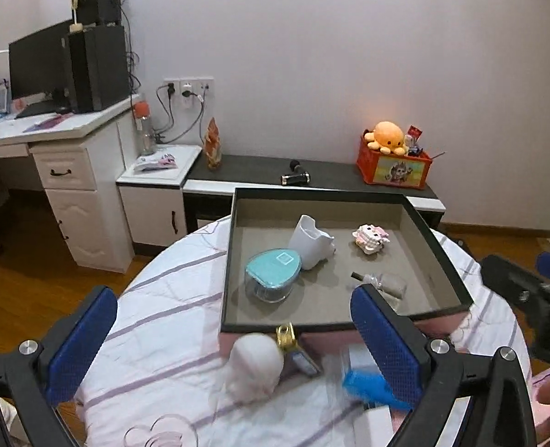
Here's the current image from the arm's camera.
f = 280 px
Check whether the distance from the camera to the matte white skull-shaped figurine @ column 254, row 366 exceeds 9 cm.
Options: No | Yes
Yes
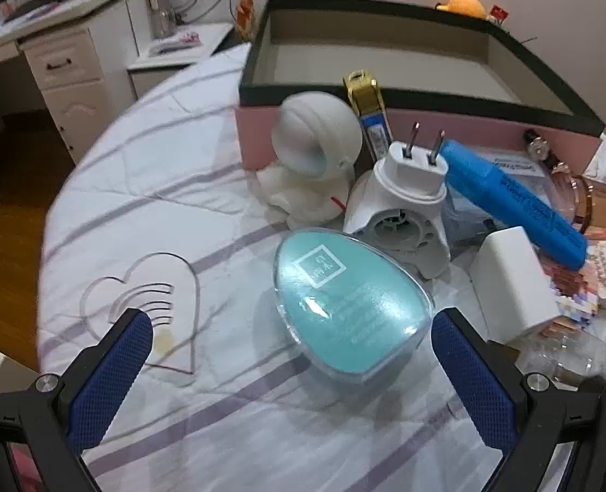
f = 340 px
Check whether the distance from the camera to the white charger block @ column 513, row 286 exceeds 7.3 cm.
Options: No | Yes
Yes
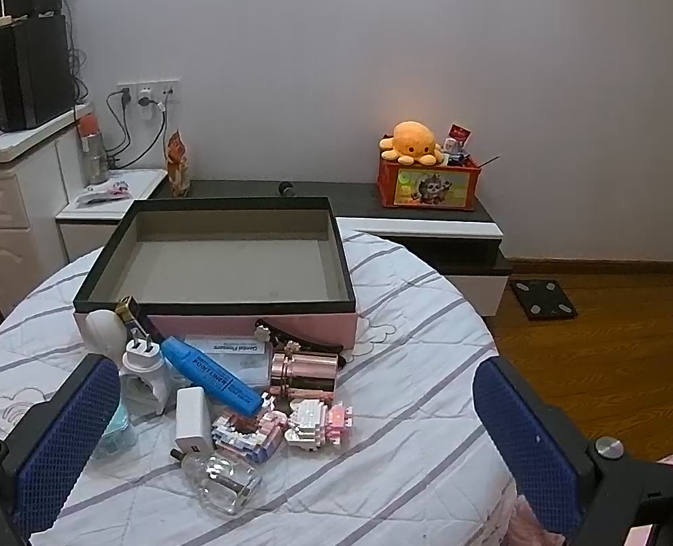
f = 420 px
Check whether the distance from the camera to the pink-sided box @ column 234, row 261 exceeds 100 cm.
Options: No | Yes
No
